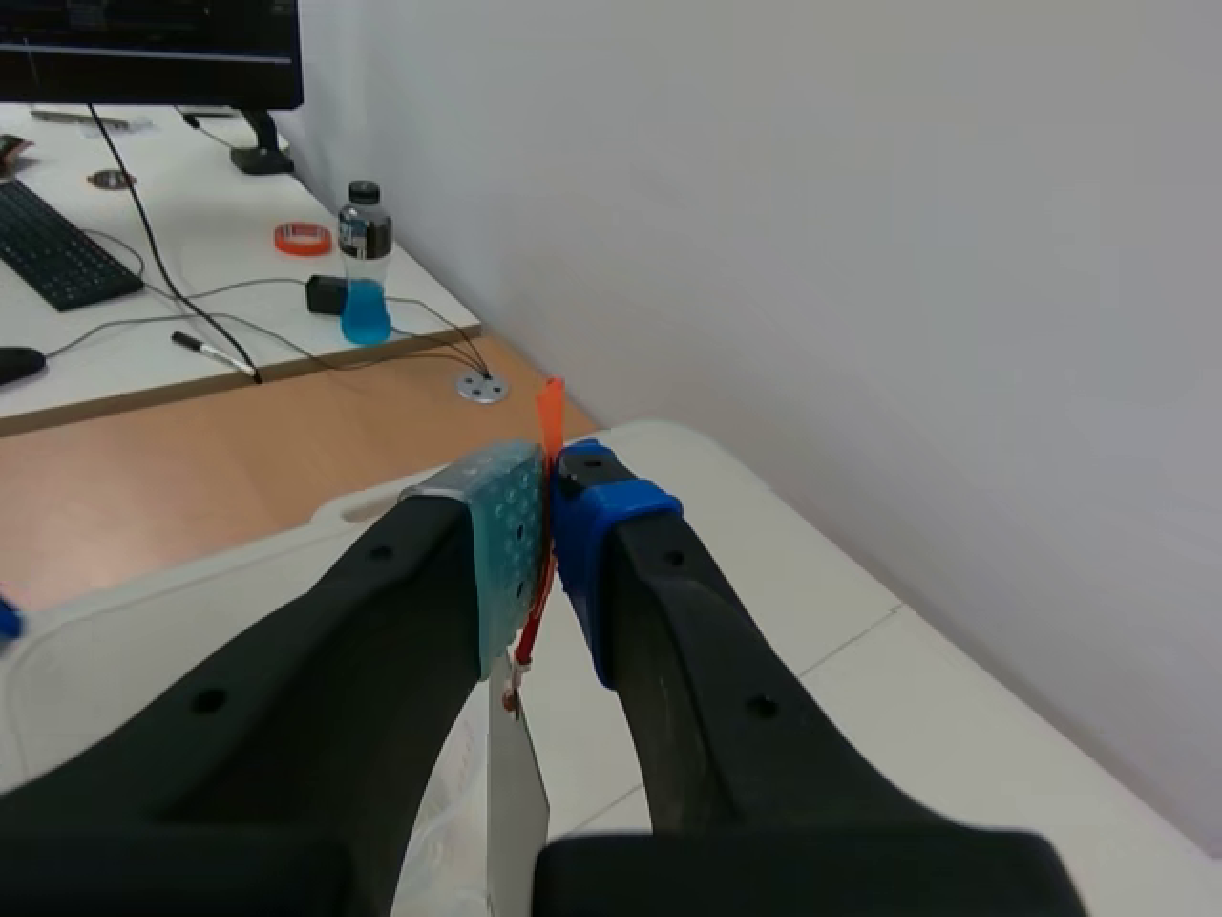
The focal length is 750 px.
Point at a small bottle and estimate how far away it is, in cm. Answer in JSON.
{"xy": [365, 291], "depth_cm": 104.3}
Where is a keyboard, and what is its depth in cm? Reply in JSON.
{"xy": [58, 245], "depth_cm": 107.6}
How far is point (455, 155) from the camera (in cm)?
111.3
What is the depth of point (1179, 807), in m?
0.602
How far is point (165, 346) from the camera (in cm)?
96.6
